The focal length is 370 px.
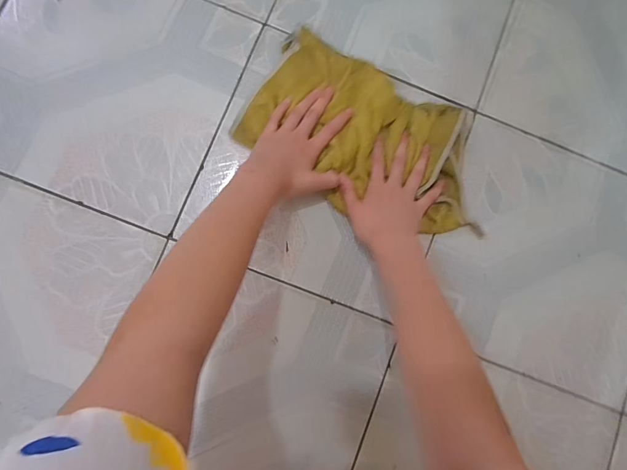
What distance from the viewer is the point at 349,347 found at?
0.448 meters

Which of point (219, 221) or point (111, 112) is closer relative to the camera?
point (219, 221)

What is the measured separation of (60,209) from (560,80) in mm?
668

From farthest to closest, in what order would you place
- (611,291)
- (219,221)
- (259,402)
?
(611,291)
(259,402)
(219,221)

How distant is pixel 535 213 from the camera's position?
484mm

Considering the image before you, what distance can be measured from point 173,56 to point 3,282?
13.17 inches

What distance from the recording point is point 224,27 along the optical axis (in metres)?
0.480

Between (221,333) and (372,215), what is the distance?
22.3 centimetres

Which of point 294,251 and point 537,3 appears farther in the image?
point 537,3

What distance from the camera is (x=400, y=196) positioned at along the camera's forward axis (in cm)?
44.6

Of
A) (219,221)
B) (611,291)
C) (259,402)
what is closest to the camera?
(219,221)

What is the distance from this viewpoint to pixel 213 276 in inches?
10.35

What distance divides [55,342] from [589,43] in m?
0.785

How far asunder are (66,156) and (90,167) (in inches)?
1.28

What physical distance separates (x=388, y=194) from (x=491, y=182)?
152 millimetres

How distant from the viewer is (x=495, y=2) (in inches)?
20.40

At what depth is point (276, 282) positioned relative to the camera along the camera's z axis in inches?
17.60

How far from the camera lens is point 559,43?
1.676ft

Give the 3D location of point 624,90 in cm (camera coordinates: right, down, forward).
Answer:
(43.7, -20.2, 51.3)

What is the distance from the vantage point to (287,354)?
1.445 feet

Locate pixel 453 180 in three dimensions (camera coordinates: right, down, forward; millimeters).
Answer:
(178, -69, 469)

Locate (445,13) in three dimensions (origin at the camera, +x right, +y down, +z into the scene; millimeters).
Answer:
(181, -304, 505)

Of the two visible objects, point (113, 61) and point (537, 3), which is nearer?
point (113, 61)
